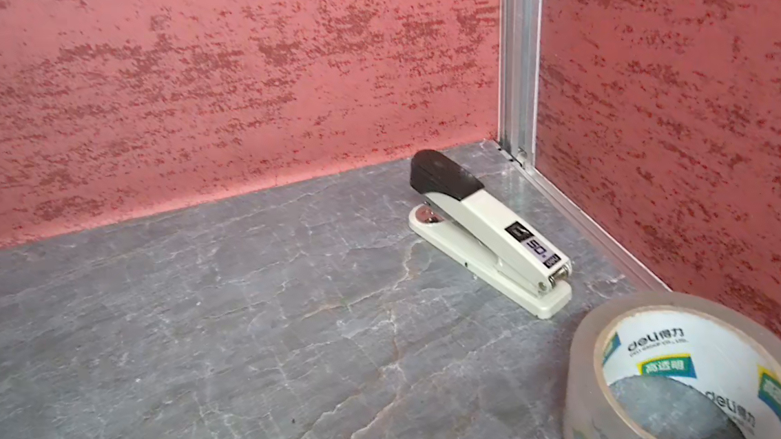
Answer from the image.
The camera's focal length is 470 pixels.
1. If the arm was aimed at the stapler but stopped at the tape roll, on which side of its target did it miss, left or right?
right
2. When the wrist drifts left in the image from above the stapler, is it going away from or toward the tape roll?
away from
